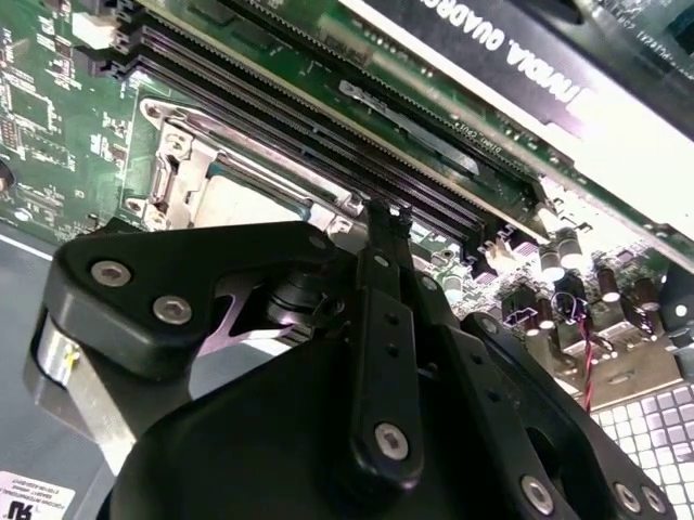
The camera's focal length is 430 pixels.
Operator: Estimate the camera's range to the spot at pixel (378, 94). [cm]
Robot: 12.9 centimetres
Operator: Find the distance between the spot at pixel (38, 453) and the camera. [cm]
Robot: 18.1 centimetres
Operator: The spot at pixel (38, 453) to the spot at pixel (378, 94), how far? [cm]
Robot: 20.0 centimetres
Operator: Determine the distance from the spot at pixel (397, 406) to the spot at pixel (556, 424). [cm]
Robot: 4.7 centimetres
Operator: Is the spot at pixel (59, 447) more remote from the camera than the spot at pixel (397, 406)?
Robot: yes
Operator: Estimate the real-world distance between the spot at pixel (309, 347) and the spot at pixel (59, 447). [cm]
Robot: 17.0 centimetres
